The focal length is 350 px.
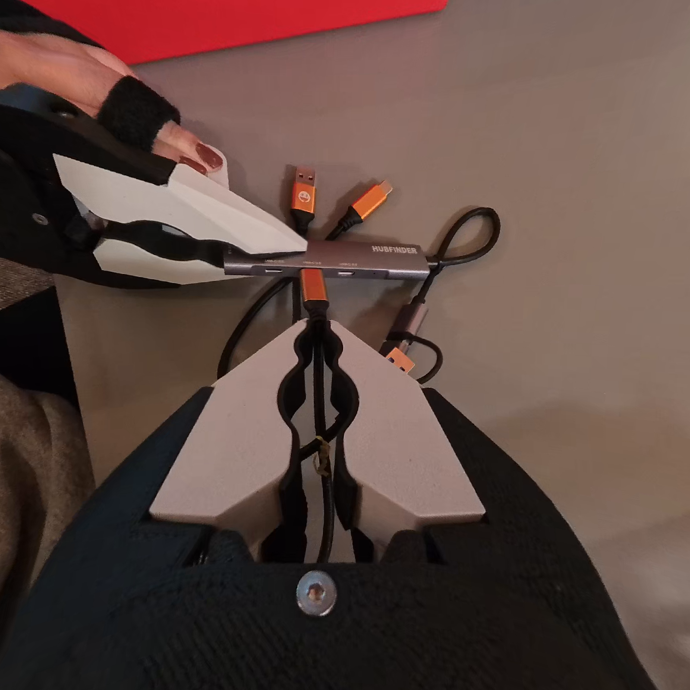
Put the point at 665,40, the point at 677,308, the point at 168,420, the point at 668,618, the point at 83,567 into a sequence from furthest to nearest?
the point at 665,40 > the point at 677,308 > the point at 668,618 > the point at 168,420 > the point at 83,567

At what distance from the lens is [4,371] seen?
0.276 m

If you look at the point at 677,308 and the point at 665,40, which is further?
the point at 665,40

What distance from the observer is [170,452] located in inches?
2.89

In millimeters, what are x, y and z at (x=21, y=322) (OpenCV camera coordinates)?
(-308, -20, 306)

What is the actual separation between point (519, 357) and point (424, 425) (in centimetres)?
13.3

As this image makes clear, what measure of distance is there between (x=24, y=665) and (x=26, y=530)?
25.9 centimetres

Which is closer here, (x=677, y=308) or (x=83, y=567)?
(x=83, y=567)

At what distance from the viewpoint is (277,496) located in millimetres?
68

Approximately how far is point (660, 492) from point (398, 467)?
184mm

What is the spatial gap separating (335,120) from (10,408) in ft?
0.978

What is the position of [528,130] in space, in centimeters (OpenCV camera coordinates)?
(11.0, -13.1, 22.6)

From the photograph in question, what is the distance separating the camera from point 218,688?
40 mm

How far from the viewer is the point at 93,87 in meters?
0.133

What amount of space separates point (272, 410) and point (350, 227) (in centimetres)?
14.6

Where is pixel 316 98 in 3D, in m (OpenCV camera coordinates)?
(-0.020, -0.159, 0.228)

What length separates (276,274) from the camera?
16.7 centimetres

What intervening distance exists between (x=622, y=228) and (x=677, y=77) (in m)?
0.113

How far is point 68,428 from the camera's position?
0.238m

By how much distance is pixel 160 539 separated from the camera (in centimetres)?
5.8

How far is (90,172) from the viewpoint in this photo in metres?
0.126

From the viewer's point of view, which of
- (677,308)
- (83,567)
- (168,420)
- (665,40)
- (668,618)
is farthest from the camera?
(665,40)

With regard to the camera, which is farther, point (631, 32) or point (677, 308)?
point (631, 32)
